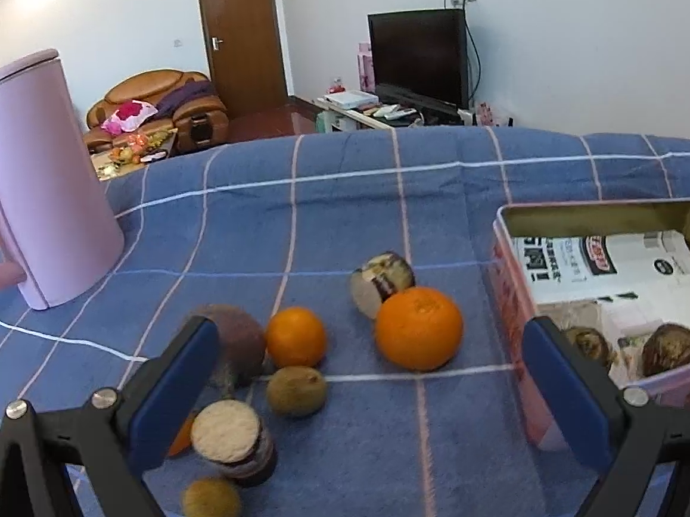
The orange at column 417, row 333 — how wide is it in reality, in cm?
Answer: 4.6 centimetres
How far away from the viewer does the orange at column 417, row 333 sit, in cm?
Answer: 17.3 centimetres
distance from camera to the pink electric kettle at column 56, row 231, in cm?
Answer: 23.0 centimetres
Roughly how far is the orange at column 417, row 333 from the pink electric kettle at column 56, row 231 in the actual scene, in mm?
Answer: 303 millimetres
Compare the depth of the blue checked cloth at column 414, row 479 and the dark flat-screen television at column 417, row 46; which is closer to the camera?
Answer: The blue checked cloth
